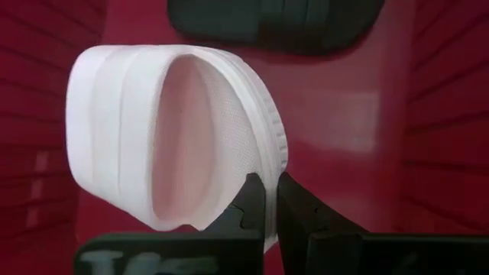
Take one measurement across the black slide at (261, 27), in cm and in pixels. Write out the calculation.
Physical span ≈ 21.9 cm
Endpoints: (173, 27), (370, 27)
Apparent span = 370 - 173 = 197 px
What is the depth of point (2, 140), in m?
0.24
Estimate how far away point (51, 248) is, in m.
0.30
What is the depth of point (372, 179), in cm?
25.6
